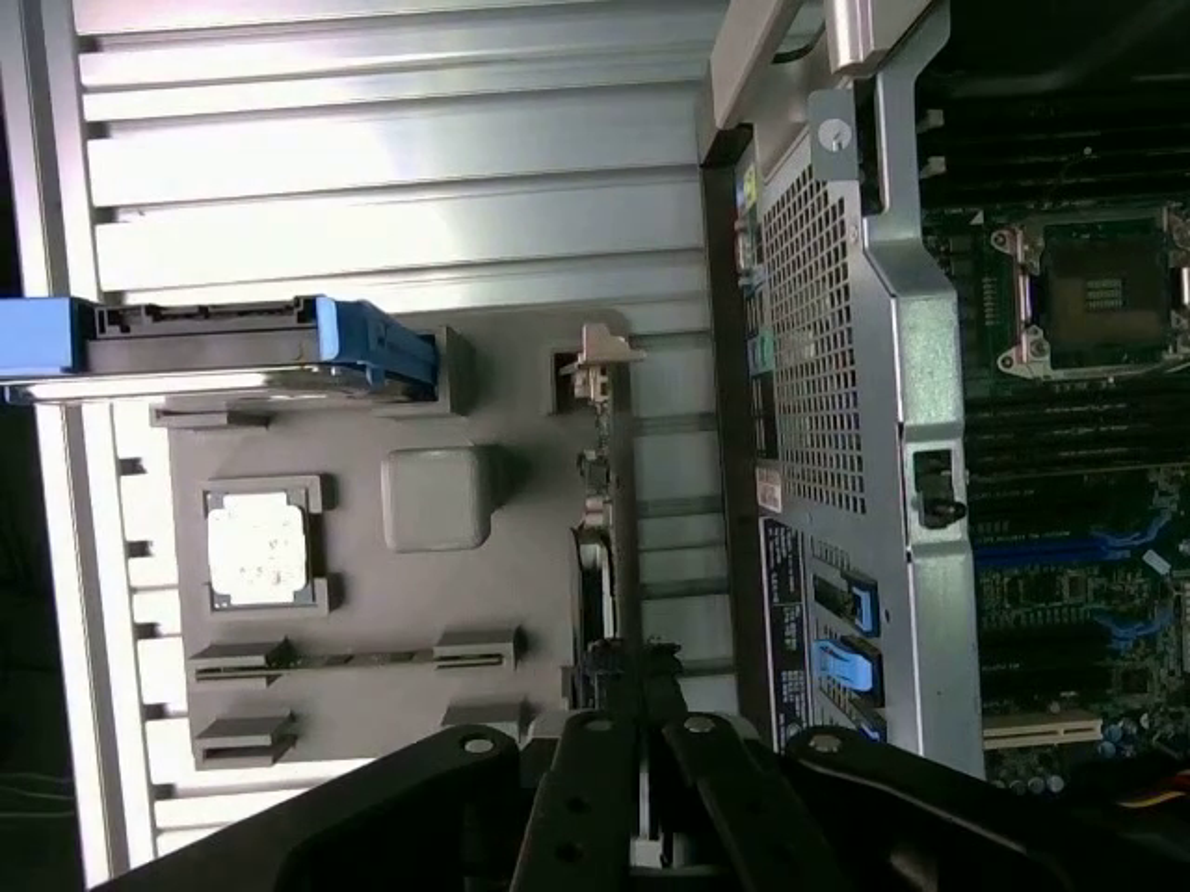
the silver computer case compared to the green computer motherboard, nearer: silver computer case
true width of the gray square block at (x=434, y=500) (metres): 0.030
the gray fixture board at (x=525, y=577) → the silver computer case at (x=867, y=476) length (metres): 0.185
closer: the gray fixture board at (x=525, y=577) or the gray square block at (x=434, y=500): gray square block
